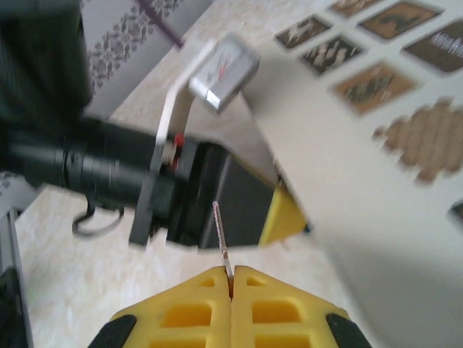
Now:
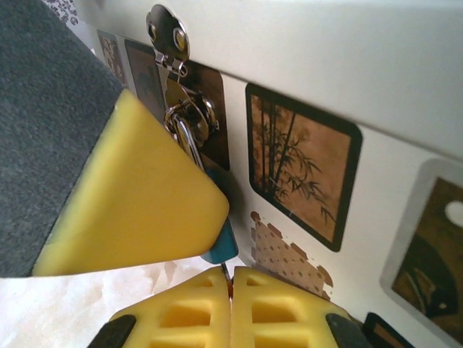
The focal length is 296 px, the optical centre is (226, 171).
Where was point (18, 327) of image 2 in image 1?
[181, 265]
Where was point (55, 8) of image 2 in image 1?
[119, 42]
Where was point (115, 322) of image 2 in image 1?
on the gripper
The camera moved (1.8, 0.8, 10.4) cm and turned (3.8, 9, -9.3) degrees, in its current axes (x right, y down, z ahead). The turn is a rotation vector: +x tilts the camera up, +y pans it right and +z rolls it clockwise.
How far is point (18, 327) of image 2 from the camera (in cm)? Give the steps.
Match in image 1: (181, 265)
Lens distortion: small
Without the rotation = (181, 265) rotated by (-3.8, -9, 9.3) degrees = (113, 278)
Shift in x = 113 − 18 = 95 px
Pixels from centre = 113 − 226 = -113 px
Depth = (focal length × move right − pixels from centre × move ahead) ÷ shift = (296 × 1.8 − (-113) × 10.4) ÷ 95 = (532.8 − (-1175.2)) ÷ 95 = 1708 ÷ 95 = 18.0 cm
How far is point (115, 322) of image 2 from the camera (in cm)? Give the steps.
Match in image 1: it moves with the camera, so can't triangulate
Depth by eye ≈ 6.1 cm
